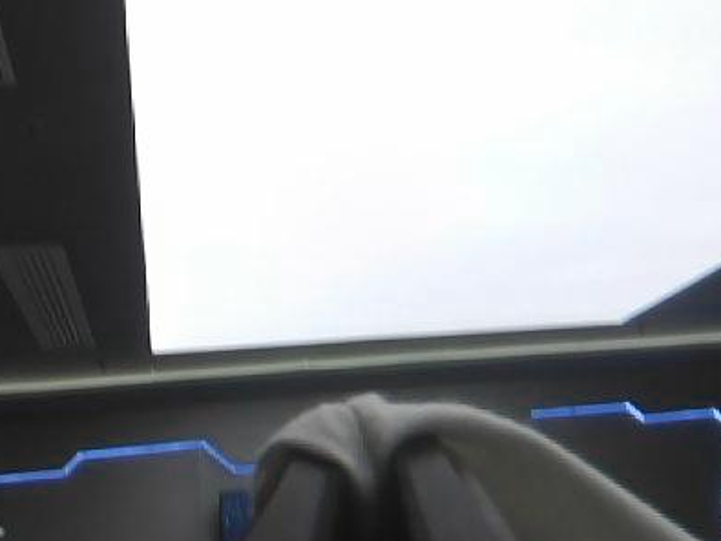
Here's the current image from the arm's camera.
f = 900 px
How far does the spot at pixel [623, 423] lie from the point of view of this shot? Answer in a sentence.
Measured from the camera, the spot at pixel [623, 423] is 377.4 cm away.

Depth reading at the spot at pixel [347, 457]? Answer in a sentence.
The camera is separated from the spot at pixel [347, 457] by 10.8 cm.

I want to know how far the spot at pixel [139, 468] is from the camera. Answer in a sentence.
The spot at pixel [139, 468] has a depth from the camera of 315.1 cm.

